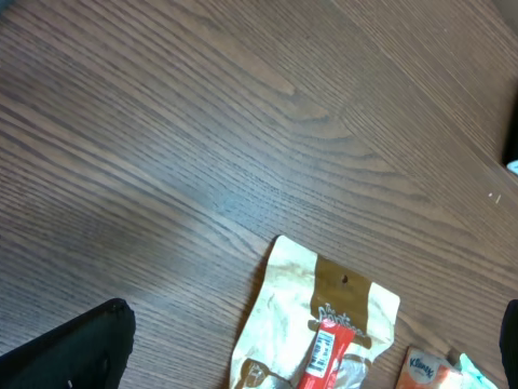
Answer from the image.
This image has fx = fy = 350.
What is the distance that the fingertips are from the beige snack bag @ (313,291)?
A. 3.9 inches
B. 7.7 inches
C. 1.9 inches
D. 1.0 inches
B
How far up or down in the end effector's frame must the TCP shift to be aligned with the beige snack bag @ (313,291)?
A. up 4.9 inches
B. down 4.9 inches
B
